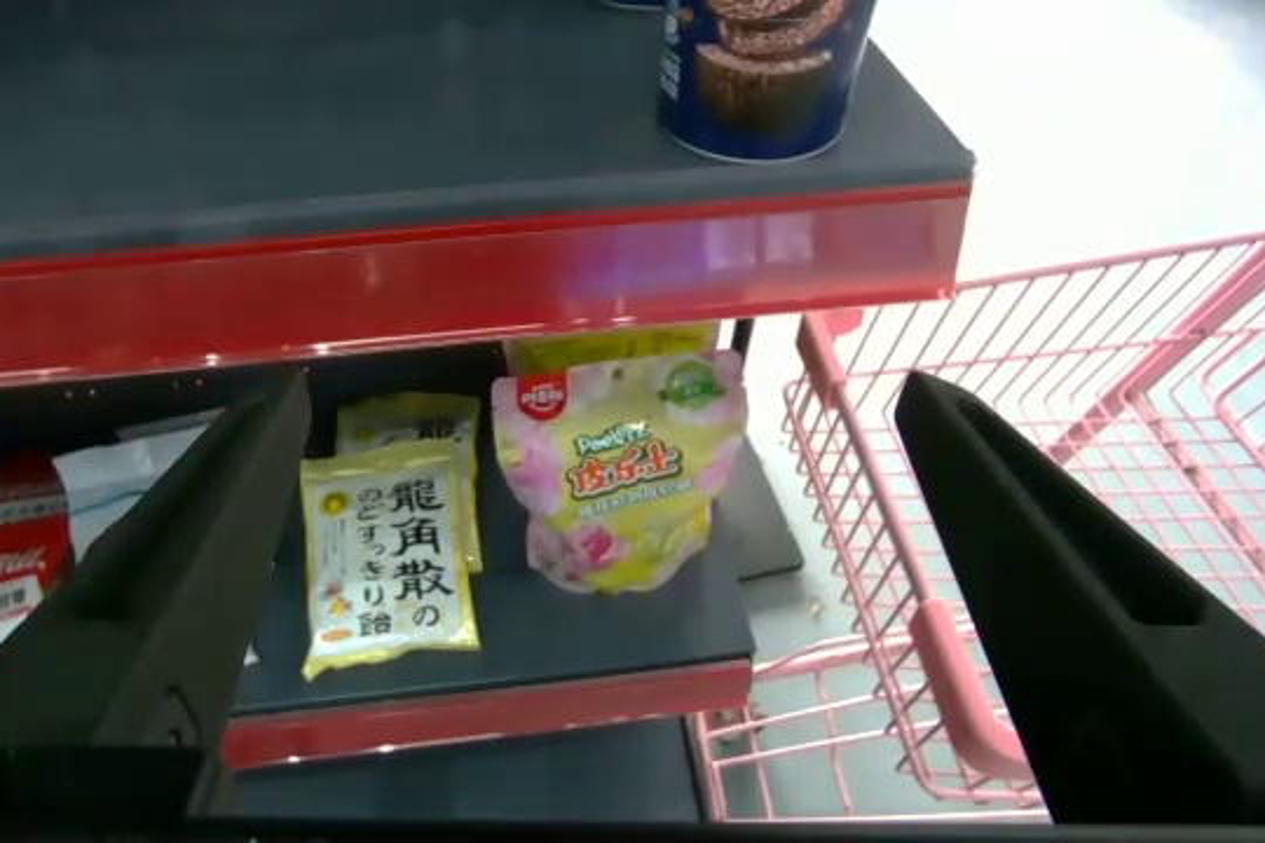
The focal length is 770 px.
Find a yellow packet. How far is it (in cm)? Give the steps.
Position in the image: (390, 563)
Opposite edges: (368, 454), (391, 658)
Size in pixels = sqrt((391 - 368)^2 + (658 - 454)^2) = 205 px
True size: about 17.2 cm
Depth = focal length * true size / size in pixels = 770 * 17.2 / 205 = 64.6 cm
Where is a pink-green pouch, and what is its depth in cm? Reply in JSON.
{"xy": [619, 469], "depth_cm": 53.6}
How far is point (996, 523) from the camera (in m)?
0.10
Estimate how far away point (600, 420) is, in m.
0.52
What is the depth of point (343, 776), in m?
0.88
